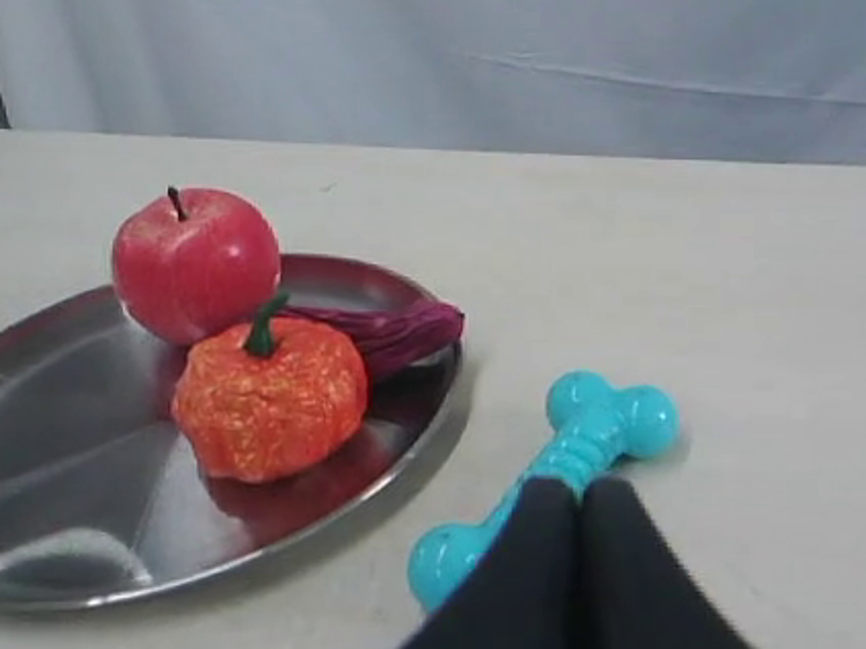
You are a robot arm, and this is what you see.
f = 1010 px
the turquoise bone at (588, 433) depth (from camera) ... 41 cm
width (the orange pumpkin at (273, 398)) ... 8 cm
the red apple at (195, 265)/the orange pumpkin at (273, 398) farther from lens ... the red apple
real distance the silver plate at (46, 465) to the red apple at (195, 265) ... 11 cm
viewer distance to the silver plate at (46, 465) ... 45 cm
